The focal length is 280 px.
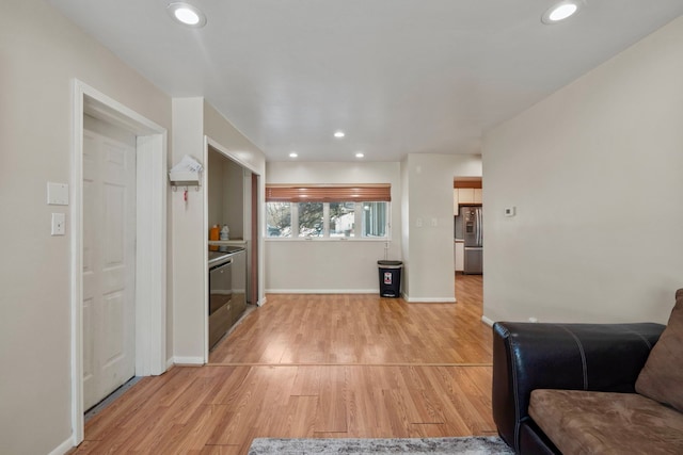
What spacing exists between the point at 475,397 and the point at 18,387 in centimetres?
258

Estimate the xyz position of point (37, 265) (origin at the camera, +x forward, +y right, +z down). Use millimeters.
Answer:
(1393, -1493, 189)

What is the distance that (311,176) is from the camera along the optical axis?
16.6ft

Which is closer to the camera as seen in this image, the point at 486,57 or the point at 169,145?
the point at 486,57

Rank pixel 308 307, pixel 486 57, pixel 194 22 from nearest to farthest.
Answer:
pixel 194 22 → pixel 486 57 → pixel 308 307

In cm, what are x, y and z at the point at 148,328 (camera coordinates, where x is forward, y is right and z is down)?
(233, -158, 83)

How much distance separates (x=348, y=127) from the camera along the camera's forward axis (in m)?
3.26

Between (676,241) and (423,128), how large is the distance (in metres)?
2.33

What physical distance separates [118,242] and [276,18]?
1947 mm

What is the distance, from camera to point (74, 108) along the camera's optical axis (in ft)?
5.13

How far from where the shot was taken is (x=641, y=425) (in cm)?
106

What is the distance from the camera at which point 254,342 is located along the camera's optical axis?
3.00 m

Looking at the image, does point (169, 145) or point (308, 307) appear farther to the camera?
point (308, 307)

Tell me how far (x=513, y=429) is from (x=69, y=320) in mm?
2376

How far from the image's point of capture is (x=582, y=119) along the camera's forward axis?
2.16 meters

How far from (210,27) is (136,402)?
2497 mm

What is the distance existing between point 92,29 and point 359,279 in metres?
4.41

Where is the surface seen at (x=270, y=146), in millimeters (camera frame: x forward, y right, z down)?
(4082, -1023, -1169)

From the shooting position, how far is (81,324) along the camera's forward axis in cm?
163

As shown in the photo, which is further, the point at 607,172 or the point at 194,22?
the point at 607,172

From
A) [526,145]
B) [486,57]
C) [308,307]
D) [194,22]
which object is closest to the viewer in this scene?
[194,22]

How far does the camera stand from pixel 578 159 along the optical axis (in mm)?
2189

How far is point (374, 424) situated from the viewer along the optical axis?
5.71 ft
